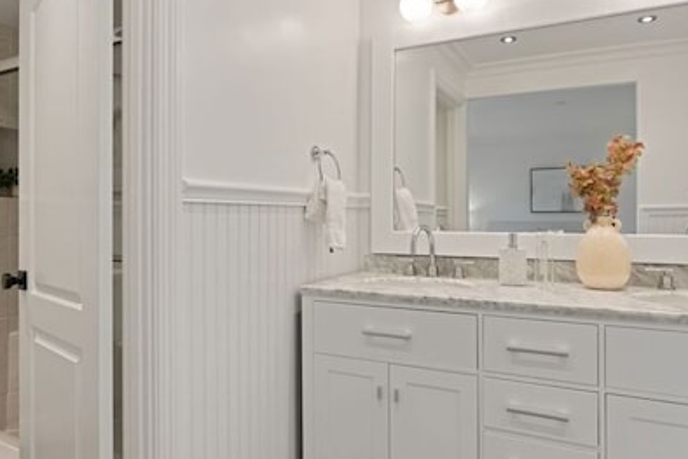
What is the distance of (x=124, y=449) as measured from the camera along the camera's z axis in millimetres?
1443

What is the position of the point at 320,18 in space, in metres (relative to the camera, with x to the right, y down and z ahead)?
(-0.10, -0.88, 2.17)

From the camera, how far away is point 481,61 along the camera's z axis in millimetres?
2329

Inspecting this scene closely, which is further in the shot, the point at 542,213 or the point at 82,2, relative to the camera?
the point at 542,213

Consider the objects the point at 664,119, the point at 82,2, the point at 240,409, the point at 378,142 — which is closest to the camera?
the point at 82,2

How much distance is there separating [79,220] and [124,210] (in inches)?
7.2

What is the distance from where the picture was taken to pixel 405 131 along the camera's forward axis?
2.46 meters

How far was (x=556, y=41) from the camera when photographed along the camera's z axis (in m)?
2.20

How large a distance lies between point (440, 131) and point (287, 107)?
795 mm

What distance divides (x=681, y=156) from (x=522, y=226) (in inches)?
24.0

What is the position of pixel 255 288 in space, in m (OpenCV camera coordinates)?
(-0.30, 0.20, 1.80)

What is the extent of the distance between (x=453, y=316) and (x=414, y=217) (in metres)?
0.77

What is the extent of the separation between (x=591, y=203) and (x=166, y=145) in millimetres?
1547

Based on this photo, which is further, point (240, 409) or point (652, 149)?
point (652, 149)

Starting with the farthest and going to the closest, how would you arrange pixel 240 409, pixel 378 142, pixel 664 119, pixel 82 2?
pixel 378 142 > pixel 664 119 > pixel 240 409 > pixel 82 2

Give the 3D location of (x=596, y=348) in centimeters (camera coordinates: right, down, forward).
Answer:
(72, 34, 158)

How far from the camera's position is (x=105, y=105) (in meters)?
1.40

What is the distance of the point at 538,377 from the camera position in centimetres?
165

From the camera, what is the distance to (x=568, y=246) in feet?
7.11

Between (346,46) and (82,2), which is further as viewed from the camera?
(346,46)

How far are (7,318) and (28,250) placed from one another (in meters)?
1.14

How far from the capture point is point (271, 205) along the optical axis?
1.85 metres

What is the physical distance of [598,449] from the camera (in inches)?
62.4
